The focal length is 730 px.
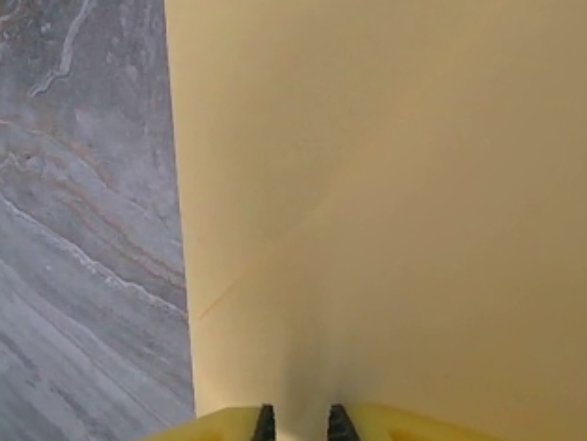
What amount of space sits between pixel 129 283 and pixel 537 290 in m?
0.068

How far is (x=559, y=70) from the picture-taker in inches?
2.42

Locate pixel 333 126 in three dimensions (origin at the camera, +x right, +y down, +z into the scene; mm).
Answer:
(4, -10, 79)

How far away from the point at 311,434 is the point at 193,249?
30 millimetres

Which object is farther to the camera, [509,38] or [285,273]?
[285,273]

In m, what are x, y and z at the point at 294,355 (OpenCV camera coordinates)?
(0.000, 0.017, 0.097)

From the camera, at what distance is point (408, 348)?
84mm

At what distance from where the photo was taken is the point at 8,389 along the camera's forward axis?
6.39 inches

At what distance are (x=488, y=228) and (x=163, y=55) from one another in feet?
0.156

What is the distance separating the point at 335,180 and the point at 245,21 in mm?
21

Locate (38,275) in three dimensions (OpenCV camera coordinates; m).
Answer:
(-0.047, 0.010, 0.135)

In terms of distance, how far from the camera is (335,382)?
0.307 ft

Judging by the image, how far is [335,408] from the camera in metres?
0.093

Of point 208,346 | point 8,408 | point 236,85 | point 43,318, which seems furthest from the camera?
point 8,408

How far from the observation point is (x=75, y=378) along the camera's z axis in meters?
0.140

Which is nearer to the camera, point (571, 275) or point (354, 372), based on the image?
point (571, 275)

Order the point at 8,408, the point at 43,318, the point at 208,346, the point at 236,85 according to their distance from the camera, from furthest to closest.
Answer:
the point at 8,408
the point at 43,318
the point at 208,346
the point at 236,85

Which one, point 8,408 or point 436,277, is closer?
point 436,277

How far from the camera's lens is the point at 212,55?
0.285 ft

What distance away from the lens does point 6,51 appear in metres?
0.117

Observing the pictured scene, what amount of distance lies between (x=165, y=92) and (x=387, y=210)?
1.40 inches

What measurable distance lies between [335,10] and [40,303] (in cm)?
9.1

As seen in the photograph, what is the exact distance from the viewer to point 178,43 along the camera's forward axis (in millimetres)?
90
